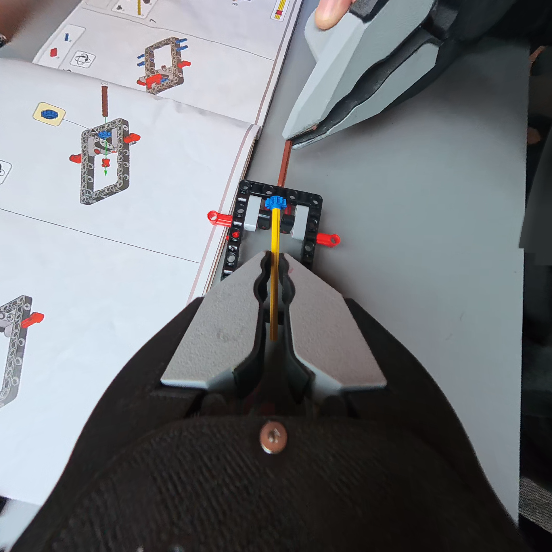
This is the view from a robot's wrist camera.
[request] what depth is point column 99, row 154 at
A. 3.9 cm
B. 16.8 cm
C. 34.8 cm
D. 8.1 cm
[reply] B.
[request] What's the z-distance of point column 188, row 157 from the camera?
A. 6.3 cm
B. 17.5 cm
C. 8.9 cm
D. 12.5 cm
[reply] B.
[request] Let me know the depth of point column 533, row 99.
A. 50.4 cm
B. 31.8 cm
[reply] B.
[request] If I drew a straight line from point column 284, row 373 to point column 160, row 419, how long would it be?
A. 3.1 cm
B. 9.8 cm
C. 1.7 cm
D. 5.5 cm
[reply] B.
